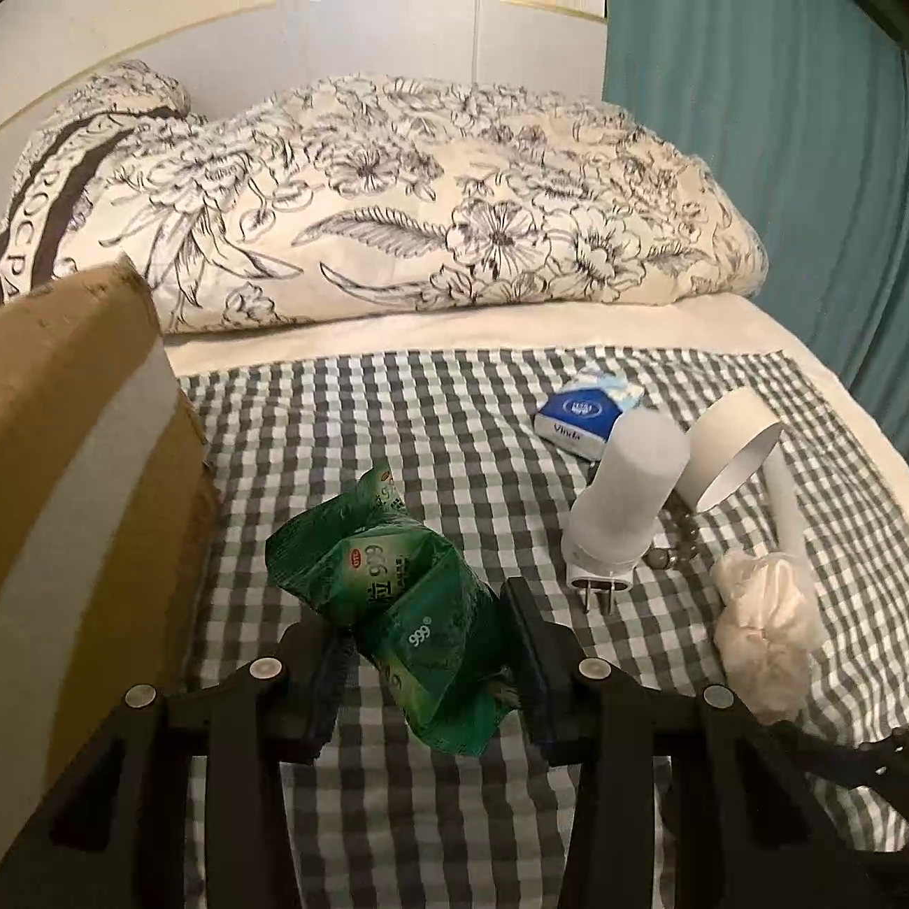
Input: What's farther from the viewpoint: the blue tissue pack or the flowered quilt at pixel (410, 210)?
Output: flowered quilt
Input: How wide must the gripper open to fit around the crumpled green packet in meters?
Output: 0.032
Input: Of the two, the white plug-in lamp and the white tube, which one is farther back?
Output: white tube
